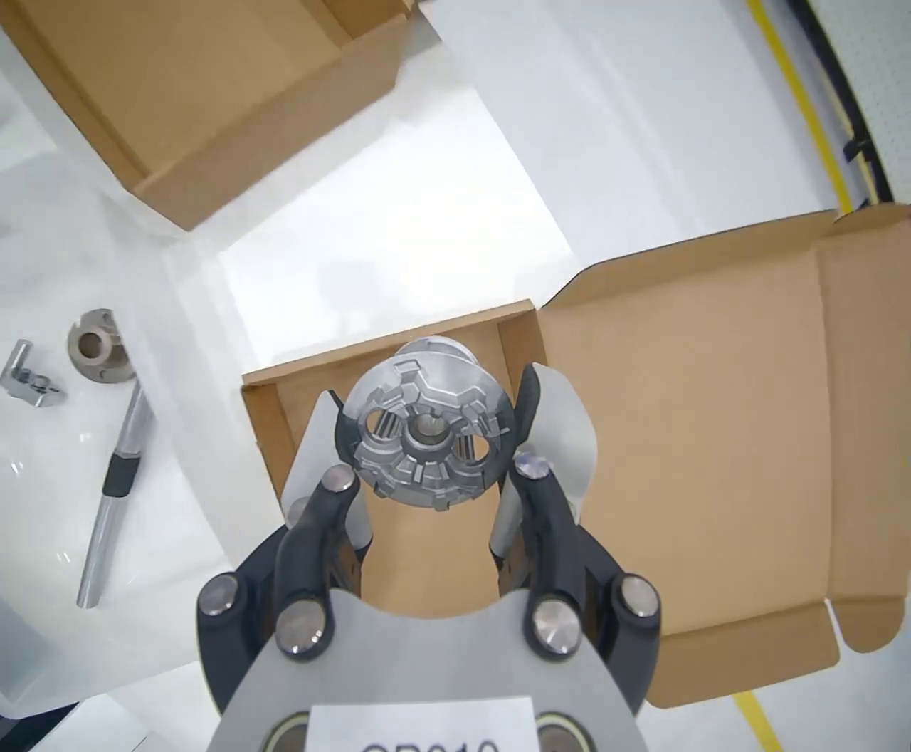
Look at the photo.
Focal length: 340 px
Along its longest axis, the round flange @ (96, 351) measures 2.2 inches.
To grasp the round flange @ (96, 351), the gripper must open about 1.5 inches.
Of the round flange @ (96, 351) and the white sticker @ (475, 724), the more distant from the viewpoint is the round flange.
